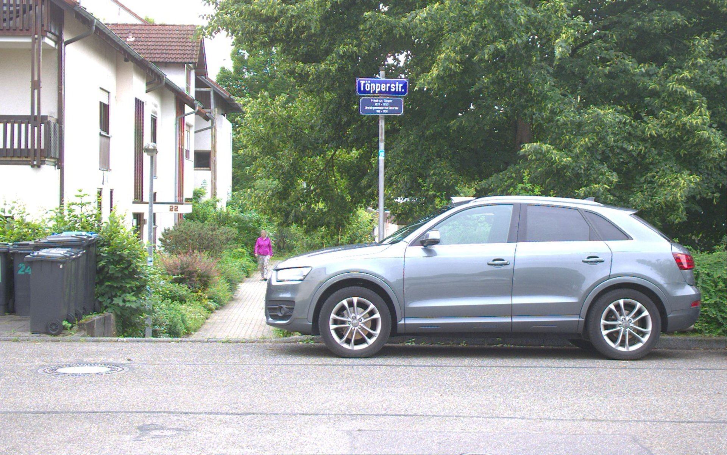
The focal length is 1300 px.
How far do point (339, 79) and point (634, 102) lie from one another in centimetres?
408

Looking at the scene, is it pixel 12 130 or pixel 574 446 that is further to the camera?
pixel 12 130

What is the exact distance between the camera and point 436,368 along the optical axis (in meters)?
11.6

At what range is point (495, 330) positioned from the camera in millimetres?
12346

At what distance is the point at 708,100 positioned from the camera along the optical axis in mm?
16115

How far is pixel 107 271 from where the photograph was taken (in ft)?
55.8

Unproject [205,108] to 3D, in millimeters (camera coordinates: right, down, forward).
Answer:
(-6664, -4855, 55653)

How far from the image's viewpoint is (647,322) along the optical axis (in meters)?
12.4

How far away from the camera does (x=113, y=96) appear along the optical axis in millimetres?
36062

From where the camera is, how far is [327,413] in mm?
9165

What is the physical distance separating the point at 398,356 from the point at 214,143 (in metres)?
50.6

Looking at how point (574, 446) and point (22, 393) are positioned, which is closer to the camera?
point (574, 446)

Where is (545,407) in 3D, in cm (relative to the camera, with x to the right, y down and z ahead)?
(136, 135, 958)

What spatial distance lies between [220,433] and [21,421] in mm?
1447

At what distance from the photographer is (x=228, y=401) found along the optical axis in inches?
380

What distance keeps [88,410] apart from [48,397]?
751mm

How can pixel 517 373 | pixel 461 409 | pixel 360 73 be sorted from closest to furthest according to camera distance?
pixel 461 409
pixel 517 373
pixel 360 73

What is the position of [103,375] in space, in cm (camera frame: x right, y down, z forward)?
(-221, 129, 1111)

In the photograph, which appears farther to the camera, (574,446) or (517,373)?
(517,373)

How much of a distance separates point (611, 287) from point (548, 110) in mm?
3876

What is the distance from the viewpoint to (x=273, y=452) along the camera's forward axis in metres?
7.81

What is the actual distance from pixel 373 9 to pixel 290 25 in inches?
43.5

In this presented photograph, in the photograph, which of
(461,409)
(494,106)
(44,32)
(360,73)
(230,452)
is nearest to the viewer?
(230,452)
